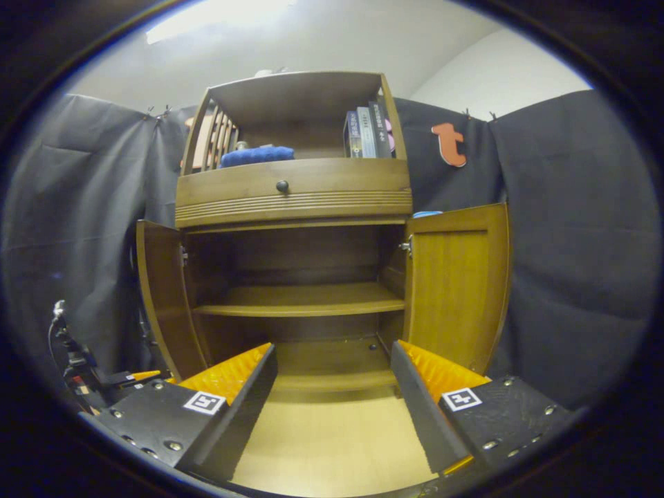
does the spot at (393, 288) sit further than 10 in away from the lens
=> yes
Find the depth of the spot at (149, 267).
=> The depth is 12.0 in.
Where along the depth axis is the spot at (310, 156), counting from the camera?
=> 32.6 in from the camera.
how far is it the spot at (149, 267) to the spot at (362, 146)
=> My estimate is 24.6 in.
